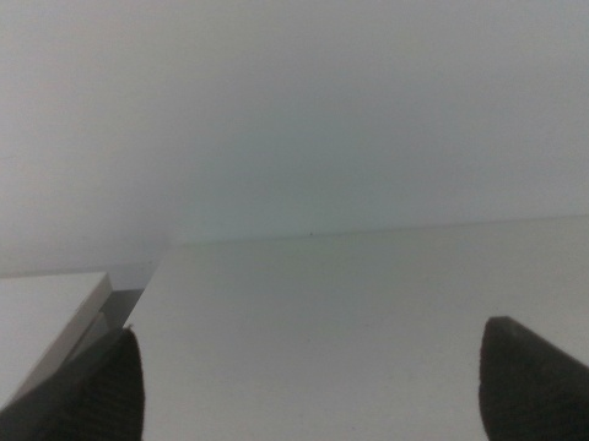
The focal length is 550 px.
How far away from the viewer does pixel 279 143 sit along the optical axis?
2.032 ft

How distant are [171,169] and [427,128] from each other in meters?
0.29

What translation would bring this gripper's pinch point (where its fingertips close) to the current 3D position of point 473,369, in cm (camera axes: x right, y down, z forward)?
(12.7, 8.1, 29.1)

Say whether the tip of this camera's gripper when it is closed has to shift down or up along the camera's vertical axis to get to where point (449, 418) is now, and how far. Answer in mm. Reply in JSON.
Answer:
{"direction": "down", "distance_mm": 102}

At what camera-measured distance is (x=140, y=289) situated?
680mm

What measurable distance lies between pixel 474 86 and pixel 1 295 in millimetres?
553

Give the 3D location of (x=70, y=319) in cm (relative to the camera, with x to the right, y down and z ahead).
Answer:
(-21.6, 9.5, 53.9)

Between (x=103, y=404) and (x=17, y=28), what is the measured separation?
1.945 feet

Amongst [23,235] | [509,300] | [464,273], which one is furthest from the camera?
[23,235]

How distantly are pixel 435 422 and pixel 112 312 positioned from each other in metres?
0.39

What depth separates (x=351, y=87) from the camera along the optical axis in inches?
23.30

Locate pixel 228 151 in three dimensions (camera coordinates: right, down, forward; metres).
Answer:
(-0.074, -0.078, 0.626)

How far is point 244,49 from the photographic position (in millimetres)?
581

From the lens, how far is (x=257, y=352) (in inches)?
18.04

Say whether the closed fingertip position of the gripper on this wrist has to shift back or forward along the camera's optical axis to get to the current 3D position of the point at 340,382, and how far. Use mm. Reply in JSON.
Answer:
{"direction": "forward", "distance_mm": 294}

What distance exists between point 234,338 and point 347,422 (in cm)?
14.2

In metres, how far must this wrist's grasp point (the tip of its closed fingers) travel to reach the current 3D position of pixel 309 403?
0.29

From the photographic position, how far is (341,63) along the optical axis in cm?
58.2

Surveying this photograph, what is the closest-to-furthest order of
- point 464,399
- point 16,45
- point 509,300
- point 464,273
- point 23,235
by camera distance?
point 464,399, point 509,300, point 464,273, point 16,45, point 23,235

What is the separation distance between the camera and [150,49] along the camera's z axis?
58.5 centimetres

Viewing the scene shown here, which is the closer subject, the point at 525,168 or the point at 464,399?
the point at 464,399

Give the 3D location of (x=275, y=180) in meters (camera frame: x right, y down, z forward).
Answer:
(-0.022, -0.046, 0.637)

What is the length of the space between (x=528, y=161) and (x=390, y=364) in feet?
1.05

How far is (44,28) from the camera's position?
58.0cm

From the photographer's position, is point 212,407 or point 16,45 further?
point 16,45

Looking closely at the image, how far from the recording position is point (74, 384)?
91 millimetres

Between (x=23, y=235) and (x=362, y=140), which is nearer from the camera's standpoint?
(x=362, y=140)
